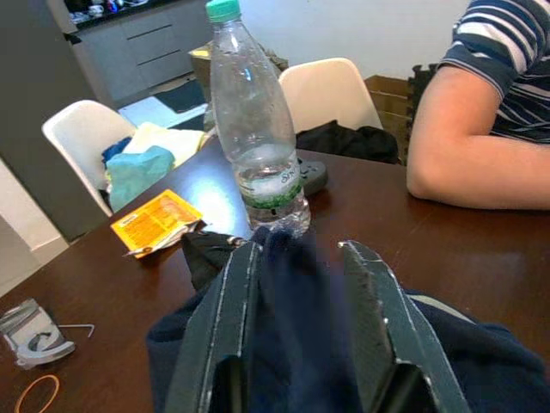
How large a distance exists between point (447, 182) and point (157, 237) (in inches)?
14.77

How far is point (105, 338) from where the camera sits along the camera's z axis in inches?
14.31

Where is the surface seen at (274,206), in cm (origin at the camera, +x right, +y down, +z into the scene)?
(-0.4, 0.3, 37.8)

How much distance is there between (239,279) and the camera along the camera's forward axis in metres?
0.085

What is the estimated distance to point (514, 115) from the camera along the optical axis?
597 mm

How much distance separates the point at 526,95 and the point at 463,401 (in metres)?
0.632

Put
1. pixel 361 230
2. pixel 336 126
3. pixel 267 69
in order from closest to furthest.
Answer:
1. pixel 267 69
2. pixel 361 230
3. pixel 336 126

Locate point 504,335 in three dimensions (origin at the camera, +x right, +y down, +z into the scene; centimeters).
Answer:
(17.7, 10.3, 27.4)

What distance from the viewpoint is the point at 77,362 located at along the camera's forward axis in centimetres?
34.8

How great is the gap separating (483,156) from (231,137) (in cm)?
27.7

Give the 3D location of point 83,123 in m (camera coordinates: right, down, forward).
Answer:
(-0.552, -0.229, 0.995)

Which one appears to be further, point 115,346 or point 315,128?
point 315,128

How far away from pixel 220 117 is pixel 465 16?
0.392 m

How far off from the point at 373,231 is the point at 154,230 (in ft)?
0.973

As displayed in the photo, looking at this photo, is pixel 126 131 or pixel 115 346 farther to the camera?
pixel 126 131

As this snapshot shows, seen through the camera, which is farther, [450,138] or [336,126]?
[336,126]

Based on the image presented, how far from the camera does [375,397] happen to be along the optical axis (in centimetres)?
7.4

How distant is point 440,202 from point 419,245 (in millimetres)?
82

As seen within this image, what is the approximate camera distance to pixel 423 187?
0.435m

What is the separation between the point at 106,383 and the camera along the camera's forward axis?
32.2cm

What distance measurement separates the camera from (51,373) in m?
0.346

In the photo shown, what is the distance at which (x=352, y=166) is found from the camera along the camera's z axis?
54.3 centimetres

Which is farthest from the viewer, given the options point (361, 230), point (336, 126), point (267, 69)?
point (336, 126)
